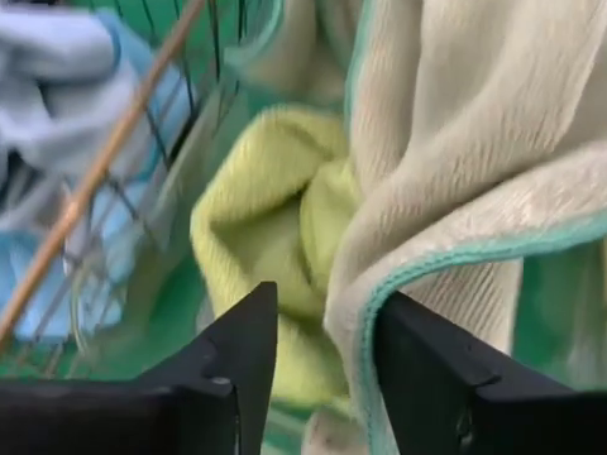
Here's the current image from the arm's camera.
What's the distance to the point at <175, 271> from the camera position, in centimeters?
23
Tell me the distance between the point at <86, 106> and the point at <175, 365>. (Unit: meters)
0.17
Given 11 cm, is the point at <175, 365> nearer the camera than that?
yes
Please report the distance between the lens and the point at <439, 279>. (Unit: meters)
0.10
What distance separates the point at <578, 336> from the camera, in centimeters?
22
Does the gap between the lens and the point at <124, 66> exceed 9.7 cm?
yes
